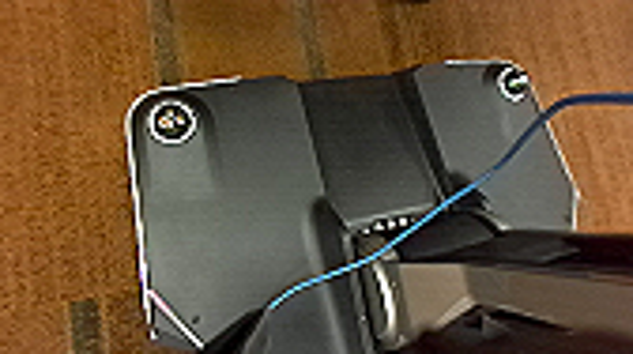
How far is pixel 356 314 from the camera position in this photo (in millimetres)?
379

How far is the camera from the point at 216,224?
1.318ft

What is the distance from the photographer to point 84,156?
2.110 feet

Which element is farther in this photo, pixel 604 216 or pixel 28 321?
pixel 604 216

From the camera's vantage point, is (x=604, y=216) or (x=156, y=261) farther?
(x=604, y=216)

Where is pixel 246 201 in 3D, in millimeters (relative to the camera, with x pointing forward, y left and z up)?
(418, 85, -30)

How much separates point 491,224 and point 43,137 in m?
0.754

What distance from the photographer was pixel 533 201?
532mm

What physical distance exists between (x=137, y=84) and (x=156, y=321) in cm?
50.9

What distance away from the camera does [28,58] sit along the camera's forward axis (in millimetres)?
646

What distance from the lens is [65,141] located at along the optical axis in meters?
0.639

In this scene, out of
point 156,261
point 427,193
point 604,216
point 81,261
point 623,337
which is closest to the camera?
point 623,337

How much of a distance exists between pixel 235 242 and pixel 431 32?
0.814 m

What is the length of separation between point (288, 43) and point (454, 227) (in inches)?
23.51

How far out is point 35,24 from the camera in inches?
25.93

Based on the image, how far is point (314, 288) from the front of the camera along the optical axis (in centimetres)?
39.5

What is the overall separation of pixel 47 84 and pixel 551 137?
3.002 ft

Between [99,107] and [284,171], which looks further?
[99,107]

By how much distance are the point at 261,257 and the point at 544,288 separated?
0.916 ft

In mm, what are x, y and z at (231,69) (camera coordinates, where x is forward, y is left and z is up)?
(748, 185, 236)

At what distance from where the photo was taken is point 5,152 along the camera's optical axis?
0.611m

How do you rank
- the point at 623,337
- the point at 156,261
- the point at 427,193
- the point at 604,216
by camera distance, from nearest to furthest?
1. the point at 623,337
2. the point at 156,261
3. the point at 427,193
4. the point at 604,216

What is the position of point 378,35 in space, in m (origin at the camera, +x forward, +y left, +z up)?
(0.873, -0.159, 0.363)
